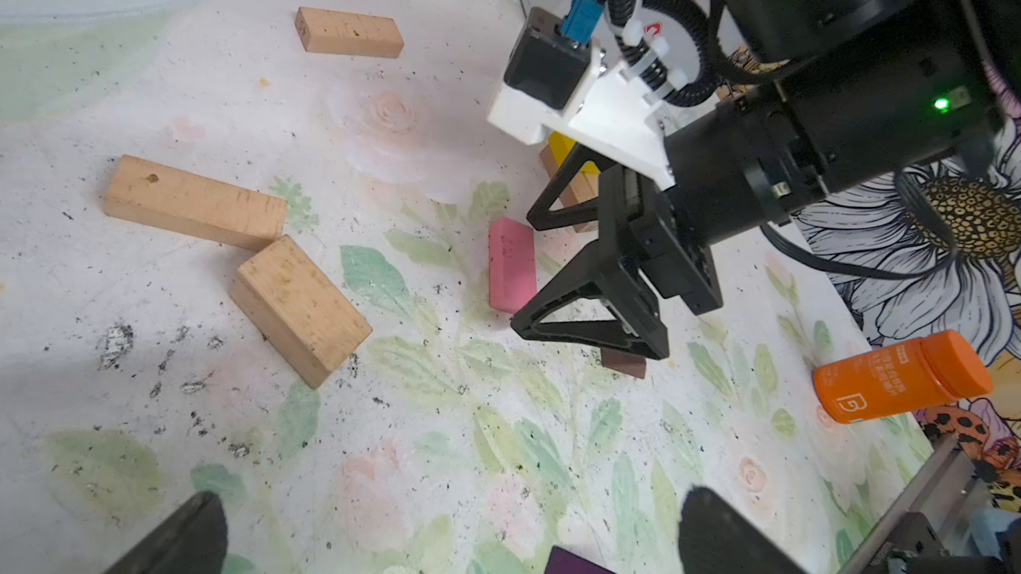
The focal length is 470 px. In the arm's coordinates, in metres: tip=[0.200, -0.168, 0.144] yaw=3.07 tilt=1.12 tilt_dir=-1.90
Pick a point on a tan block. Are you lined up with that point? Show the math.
Tan block: at (285, 292)
Where the gripper would land, going straight down: (295, 557)
Error right in the picture ≈ -0.029 m
Error up in the picture ≈ 0.093 m
Picture right, in the arm's axes = (cos(yaw), sin(yaw)) = (cos(3.07), sin(3.07)) = (-0.997, 0.072)
Picture up, in the arm's axes = (-sin(yaw), cos(yaw)) = (-0.072, -0.997)
Move = error right · picture right + error up · picture up = -0.029 · (-0.997, 0.072) + 0.093 · (-0.072, -0.997) = (0.022, -0.095) m
Goal = tip + move = (0.200, -0.168) + (0.022, -0.095) = (0.222, -0.263) m
Length of the move = √(0.022² + (-0.095)²) = 0.098 m
Lined up (within 0.02 m)? 0.098 ≥ 0.02, so no
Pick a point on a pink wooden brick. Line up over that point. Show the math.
Pink wooden brick: at (511, 238)
Where the gripper would land, going straight down: (295, 557)
Error right in the picture ≈ 0.109 m
Error up in the picture ≈ 0.174 m
Picture right, in the arm's axes = (cos(yaw), sin(yaw)) = (cos(3.07), sin(3.07)) = (-0.997, 0.072)
Picture up, in the arm's axes = (-sin(yaw), cos(yaw)) = (-0.072, -0.997)
Move = error right · picture right + error up · picture up = 0.109 · (-0.997, 0.072) + 0.174 · (-0.072, -0.997) = (-0.121, -0.166) m
Goal = tip + move = (0.200, -0.168) + (-0.121, -0.166) = (0.079, -0.334) m
Length of the move = √((-0.121)² + (-0.166)²) = 0.205 m
Already lined up (within 0.02 m)? 0.205 ≥ 0.02, so no
